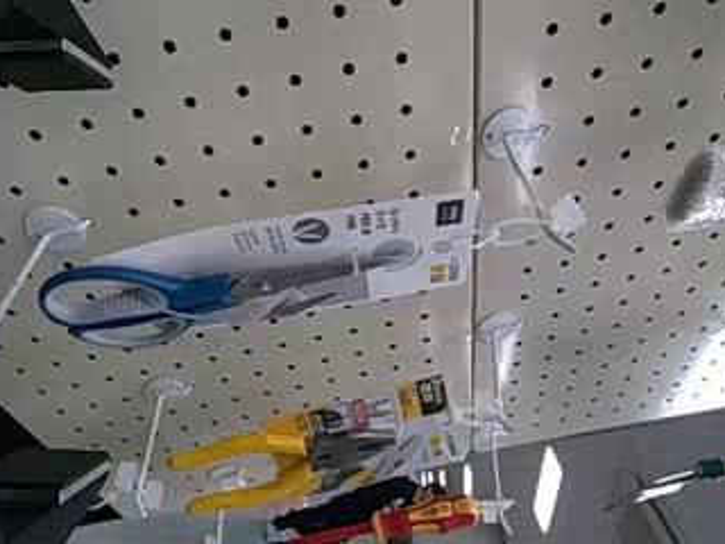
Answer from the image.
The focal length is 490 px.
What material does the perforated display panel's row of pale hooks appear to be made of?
Metal, possibly with plastic bases

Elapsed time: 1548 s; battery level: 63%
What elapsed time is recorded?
1548 s

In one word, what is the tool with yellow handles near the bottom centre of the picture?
Pliers

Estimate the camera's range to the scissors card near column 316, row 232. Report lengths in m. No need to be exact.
Approx. 0.22 metres

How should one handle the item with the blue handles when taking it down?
Grip the handles, avoiding the blades

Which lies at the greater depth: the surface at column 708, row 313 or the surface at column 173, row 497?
The surface at column 173, row 497

